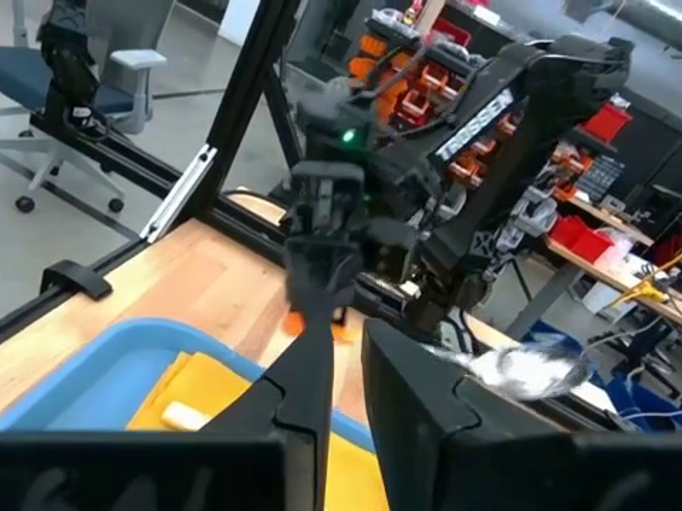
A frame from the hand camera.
In this photo, of the spot at (338, 436) and the spot at (664, 27), the more distant one is the spot at (664, 27).
In this photo, of the spot at (311, 232) and the spot at (112, 114), the more distant one is the spot at (112, 114).
In this photo, of the spot at (402, 111) and the spot at (100, 291), the more distant one is the spot at (402, 111).
The spot at (318, 43) lies at roughly 15.9 ft from the camera.
The distance of the spot at (402, 111) from the spot at (100, 291) is about 6.9 ft.
